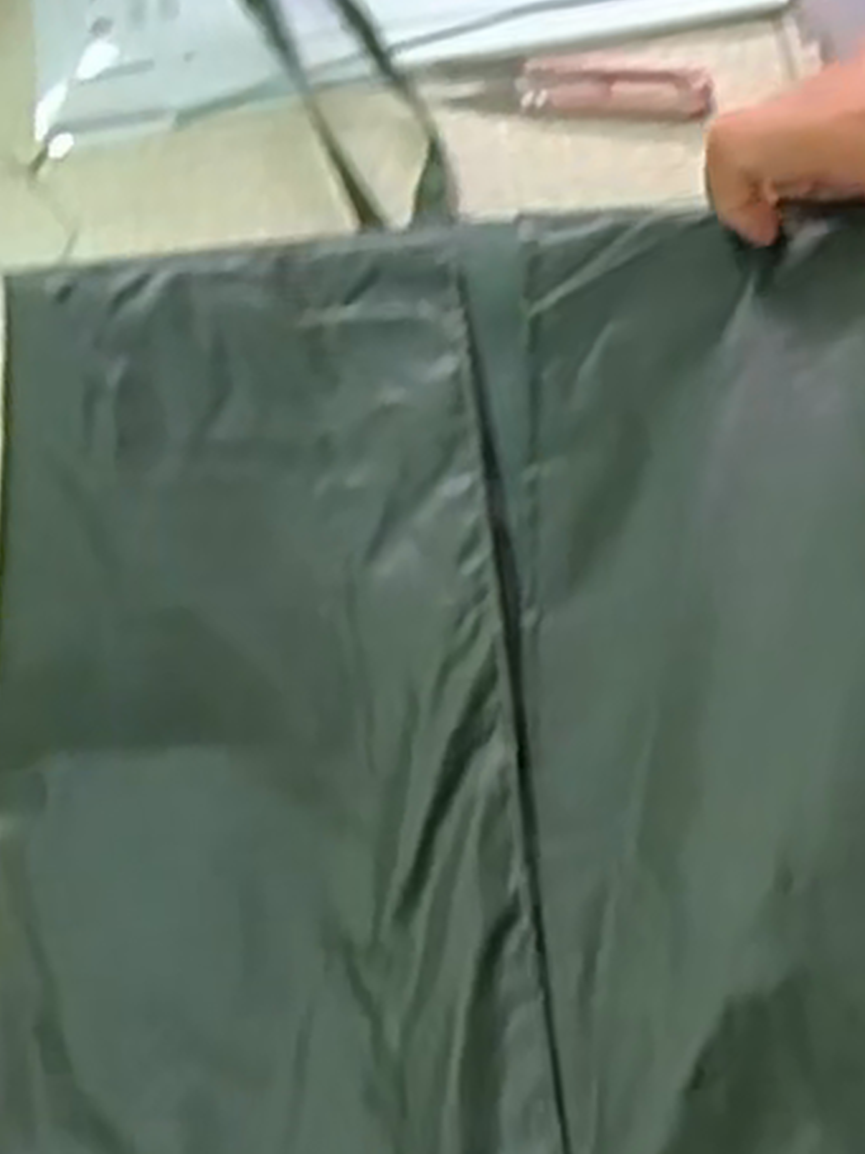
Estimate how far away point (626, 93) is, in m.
0.60
